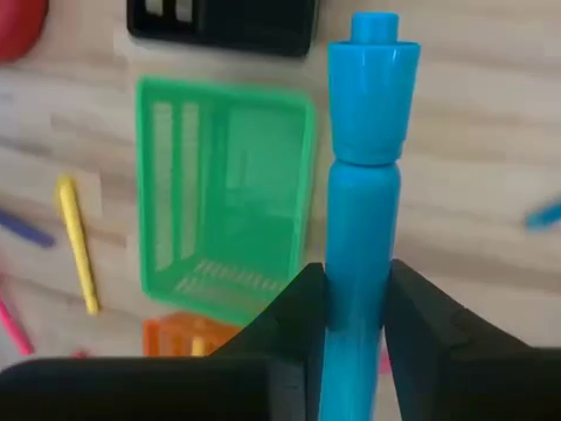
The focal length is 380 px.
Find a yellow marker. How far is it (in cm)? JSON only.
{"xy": [66, 185], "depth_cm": 33.3}
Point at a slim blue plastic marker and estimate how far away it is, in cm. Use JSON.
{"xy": [372, 60], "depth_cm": 7.2}
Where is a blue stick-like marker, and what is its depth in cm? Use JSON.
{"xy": [16, 226], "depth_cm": 37.2}
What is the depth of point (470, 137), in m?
0.23
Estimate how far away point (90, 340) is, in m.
0.39
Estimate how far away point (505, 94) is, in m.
0.22
